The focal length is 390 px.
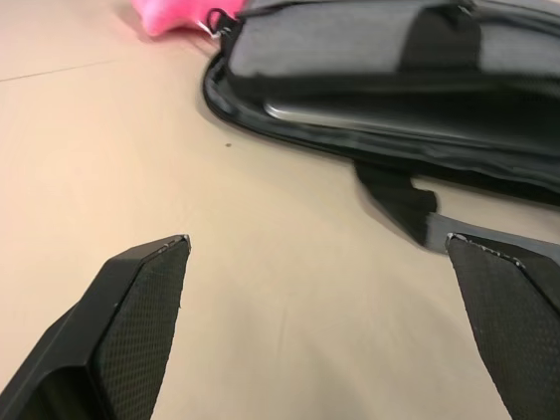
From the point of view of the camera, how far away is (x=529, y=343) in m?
0.067

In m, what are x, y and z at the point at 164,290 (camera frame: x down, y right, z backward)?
(0.017, -0.025, -0.084)

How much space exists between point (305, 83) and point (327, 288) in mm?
116

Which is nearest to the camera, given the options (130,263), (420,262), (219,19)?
(130,263)

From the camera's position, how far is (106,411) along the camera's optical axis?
2.41 inches

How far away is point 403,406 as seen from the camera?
0.127m

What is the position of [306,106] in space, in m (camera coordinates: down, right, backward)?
(-0.057, 0.015, -0.219)

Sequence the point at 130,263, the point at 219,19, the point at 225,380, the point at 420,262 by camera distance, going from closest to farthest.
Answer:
1. the point at 130,263
2. the point at 225,380
3. the point at 420,262
4. the point at 219,19

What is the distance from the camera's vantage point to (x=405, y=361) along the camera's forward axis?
0.139 metres

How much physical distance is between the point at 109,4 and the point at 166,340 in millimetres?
384

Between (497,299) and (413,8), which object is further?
(413,8)

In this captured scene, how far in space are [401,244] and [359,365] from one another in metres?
0.066

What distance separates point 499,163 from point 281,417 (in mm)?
168

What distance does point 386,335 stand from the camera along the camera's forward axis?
0.147 meters

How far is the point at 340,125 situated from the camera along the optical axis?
216 millimetres

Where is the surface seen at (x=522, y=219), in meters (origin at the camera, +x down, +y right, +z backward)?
(0.005, 0.125, -0.197)

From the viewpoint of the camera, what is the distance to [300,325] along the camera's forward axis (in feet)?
0.484

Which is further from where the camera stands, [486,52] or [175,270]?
[486,52]

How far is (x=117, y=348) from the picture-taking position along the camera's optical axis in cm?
6.4

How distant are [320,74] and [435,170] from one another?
0.268 feet

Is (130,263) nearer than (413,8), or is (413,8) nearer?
(130,263)

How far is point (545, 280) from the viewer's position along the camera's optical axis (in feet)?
0.224

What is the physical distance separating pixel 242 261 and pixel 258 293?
0.017 m
